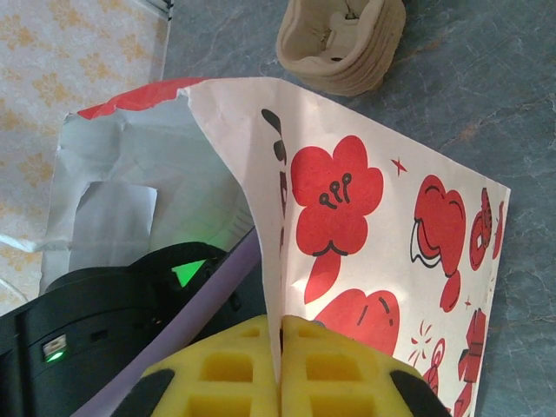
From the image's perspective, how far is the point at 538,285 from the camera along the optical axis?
257 mm

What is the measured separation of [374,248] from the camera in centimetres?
13.1

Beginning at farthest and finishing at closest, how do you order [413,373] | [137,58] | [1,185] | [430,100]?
1. [137,58]
2. [1,185]
3. [430,100]
4. [413,373]

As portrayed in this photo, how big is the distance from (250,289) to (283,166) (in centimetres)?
5.7

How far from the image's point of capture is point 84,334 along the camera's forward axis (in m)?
0.12

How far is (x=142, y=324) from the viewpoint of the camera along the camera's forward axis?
5.20 inches

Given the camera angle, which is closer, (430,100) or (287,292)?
(287,292)

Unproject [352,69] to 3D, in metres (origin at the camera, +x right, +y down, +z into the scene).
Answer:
(0.062, -0.119, 0.295)

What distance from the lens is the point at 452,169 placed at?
173mm

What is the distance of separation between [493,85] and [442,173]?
0.623 ft

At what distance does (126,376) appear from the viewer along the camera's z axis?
0.09 m

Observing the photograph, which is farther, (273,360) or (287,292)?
(287,292)

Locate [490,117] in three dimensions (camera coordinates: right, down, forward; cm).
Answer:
(18.2, -7.7, 29.3)

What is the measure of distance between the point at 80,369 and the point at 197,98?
0.10 metres

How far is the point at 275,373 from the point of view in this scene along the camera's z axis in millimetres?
62

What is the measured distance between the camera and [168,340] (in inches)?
3.86

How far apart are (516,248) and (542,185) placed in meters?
0.05

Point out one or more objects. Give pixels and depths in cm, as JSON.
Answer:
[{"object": "carrier", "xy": [340, 39], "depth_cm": 34.7}, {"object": "bag", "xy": [373, 217], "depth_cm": 12.8}, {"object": "green light", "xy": [56, 355], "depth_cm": 11.6}]
